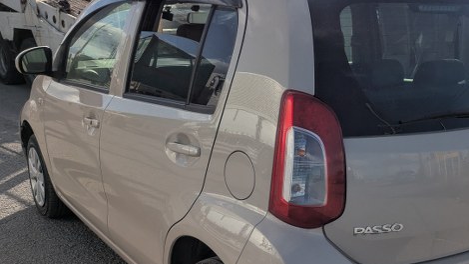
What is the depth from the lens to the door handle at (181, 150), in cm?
177.0
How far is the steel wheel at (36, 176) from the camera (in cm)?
379.4
